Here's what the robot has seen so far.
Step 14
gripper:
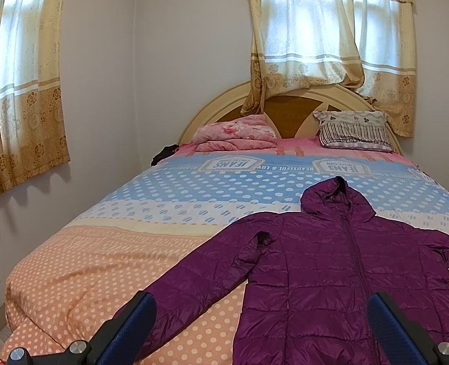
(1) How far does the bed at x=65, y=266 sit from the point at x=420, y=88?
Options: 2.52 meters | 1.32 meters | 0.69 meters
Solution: 2.52 meters
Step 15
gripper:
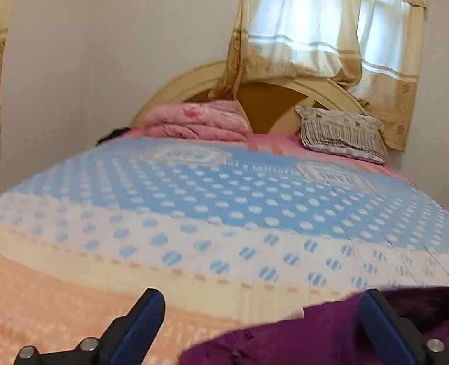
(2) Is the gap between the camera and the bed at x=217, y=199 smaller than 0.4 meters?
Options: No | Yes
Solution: No
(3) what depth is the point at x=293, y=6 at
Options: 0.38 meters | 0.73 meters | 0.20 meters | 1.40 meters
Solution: 1.40 meters
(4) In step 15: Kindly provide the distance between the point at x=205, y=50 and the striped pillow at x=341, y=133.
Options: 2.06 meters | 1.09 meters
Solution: 1.09 meters
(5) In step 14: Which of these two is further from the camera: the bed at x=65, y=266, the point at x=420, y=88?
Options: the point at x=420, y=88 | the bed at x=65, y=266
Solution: the point at x=420, y=88
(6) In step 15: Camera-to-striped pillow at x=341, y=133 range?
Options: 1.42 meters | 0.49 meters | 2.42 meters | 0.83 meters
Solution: 1.42 meters
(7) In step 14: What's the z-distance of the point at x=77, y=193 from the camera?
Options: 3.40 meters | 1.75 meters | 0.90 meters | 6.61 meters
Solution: 1.75 meters
